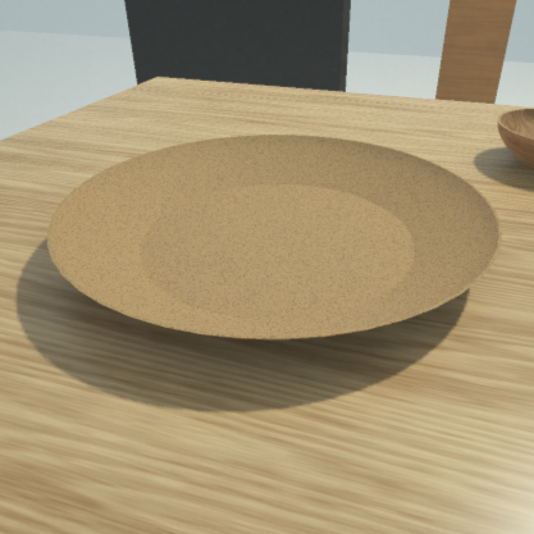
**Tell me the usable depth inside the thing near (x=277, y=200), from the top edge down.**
around 0.9 in

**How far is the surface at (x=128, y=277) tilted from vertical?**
around 64 deg

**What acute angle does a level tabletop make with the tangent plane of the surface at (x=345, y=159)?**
around 30 deg

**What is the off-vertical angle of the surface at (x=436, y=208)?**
around 62 deg

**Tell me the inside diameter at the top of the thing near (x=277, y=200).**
around 9.5 in

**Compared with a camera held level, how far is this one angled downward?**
around 32 deg

